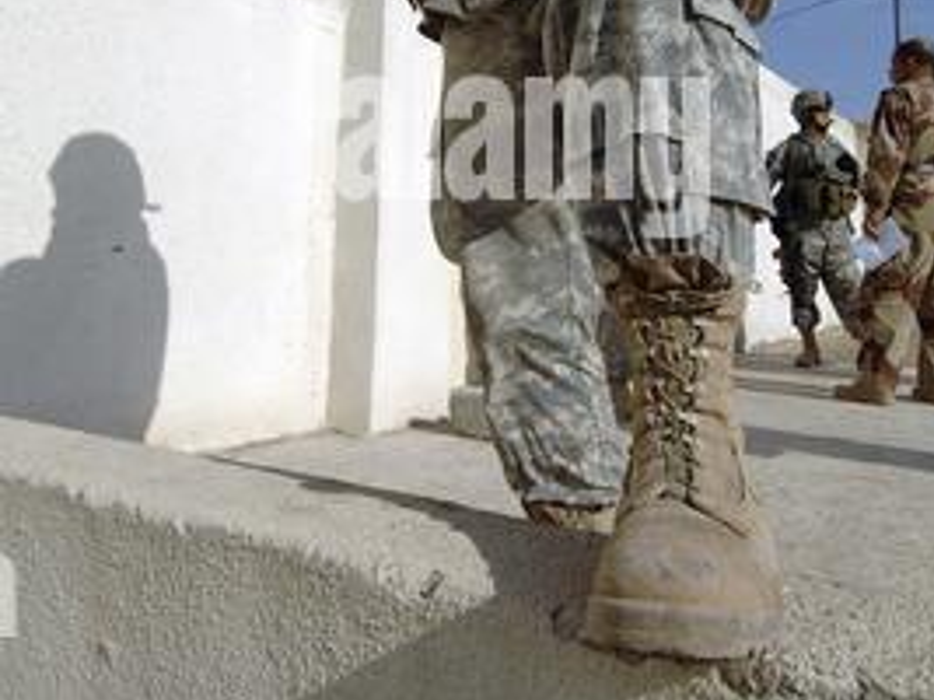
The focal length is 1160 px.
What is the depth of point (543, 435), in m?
1.442
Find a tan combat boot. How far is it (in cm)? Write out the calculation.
Pixel: (683, 488)
Endpoints: (680, 264), (687, 656)
Size in the image = sqrt((687 - 680)^2 + (656 - 264)^2) = 392 px
Real size: about 31.9 cm
Depth = focal length * real size / size in the image = 1160 * 31.9 / 392 = 94.4 cm
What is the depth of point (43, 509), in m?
1.310
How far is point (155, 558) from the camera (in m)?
1.201
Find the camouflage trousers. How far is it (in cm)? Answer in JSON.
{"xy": [554, 232], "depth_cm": 155.8}
